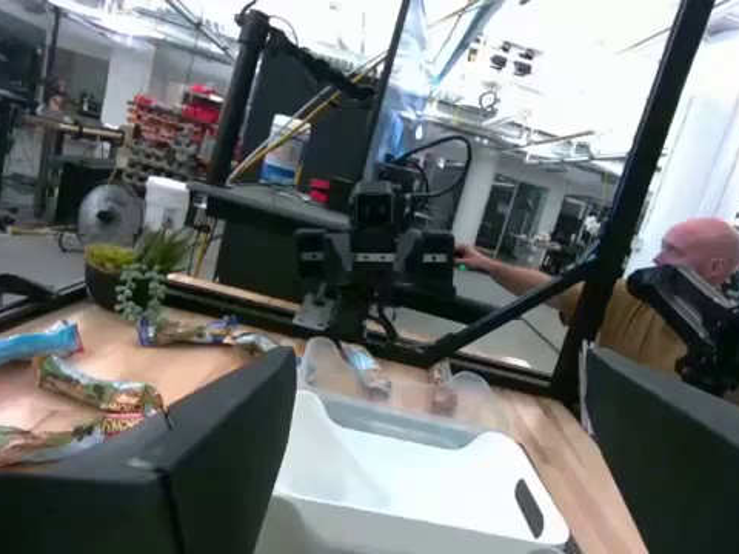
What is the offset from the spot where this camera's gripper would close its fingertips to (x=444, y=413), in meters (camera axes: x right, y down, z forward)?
(0.074, 0.143, 0.481)

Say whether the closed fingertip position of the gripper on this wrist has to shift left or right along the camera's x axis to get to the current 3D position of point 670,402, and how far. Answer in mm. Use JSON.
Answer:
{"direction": "right", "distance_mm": 31}

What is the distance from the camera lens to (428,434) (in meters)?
0.43

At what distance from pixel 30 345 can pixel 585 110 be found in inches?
181.96

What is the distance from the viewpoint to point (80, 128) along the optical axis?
356.5 cm

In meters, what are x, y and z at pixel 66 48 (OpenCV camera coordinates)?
(-2.464, -1.867, 4.181)

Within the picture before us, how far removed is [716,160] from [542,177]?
1.42 metres

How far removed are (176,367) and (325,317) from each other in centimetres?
28.4

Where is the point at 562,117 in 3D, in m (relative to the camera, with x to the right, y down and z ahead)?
(1.700, -1.401, 4.291)

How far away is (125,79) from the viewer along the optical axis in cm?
451.1

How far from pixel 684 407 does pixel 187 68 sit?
5.18 metres

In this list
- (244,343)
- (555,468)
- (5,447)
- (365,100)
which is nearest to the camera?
(5,447)

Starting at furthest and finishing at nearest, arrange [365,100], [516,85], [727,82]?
[516,85] → [727,82] → [365,100]

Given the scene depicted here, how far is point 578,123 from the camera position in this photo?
168.88 inches

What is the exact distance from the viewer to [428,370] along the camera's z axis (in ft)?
2.50

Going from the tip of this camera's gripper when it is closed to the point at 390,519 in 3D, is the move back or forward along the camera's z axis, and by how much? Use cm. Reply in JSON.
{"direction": "forward", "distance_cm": 16.4}

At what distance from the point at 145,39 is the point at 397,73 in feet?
14.34

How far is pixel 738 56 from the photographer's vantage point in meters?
3.19

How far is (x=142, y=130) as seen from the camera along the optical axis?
183.31 inches

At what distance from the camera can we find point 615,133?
425.7 centimetres

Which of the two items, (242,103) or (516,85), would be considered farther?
(516,85)

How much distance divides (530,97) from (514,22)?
0.63 m

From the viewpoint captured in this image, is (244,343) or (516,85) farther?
(516,85)

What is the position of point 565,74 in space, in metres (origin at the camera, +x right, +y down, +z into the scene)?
(1.693, -1.746, 4.203)

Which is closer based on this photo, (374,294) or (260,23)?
(374,294)

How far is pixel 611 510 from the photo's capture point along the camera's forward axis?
50.0 centimetres

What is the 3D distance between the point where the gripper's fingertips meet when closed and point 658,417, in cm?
4.4
